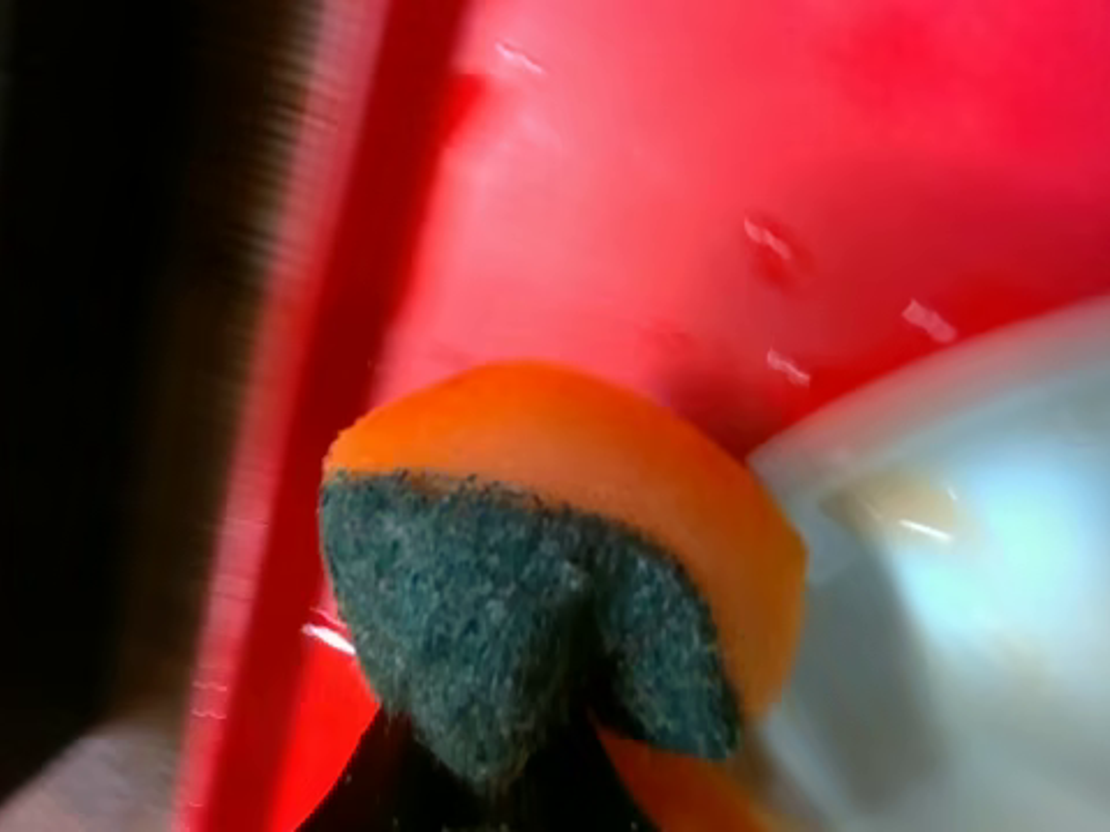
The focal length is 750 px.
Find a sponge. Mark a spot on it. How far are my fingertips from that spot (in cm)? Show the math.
Where the fingertips would meet: pixel (478, 684), depth ≈ 9.5 cm
Sponge: pixel (565, 555), depth ≈ 7.0 cm
Forward = object depth − fingertip depth = 7.0 − 9.5 = -2.5 cm
Right of the fingertips ≈ 0.8 cm
Down from the fingertips ≈ -2.1 cm
Straight-line distance = √(forward² + right² + down²) = √((-2.5)² + 0.8² + (-2.1)²) = 3.4 cm
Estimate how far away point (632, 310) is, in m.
0.111
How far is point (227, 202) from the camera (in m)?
0.140
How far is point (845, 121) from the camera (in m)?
0.096
